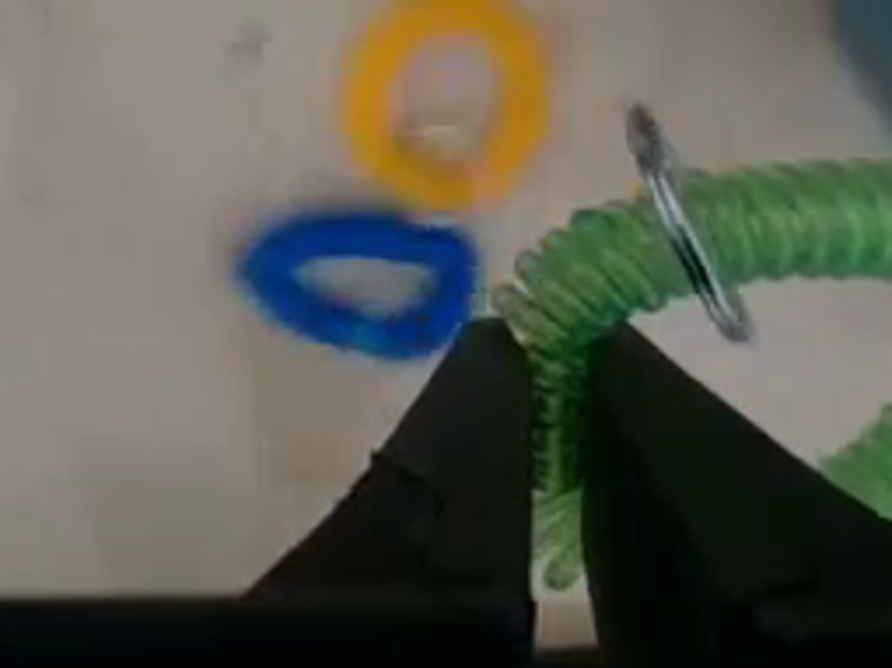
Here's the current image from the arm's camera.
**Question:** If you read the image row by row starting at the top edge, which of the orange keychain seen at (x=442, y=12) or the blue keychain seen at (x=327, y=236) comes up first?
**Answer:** The orange keychain.

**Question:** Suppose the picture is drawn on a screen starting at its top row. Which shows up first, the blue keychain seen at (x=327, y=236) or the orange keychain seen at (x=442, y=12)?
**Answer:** The orange keychain.

